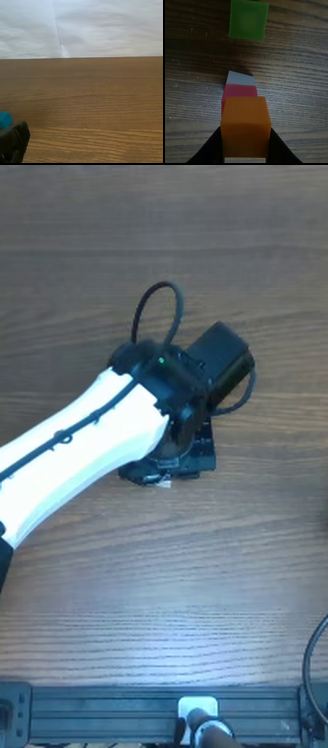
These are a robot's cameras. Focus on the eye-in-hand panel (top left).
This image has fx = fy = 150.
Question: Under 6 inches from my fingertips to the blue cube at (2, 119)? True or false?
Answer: false

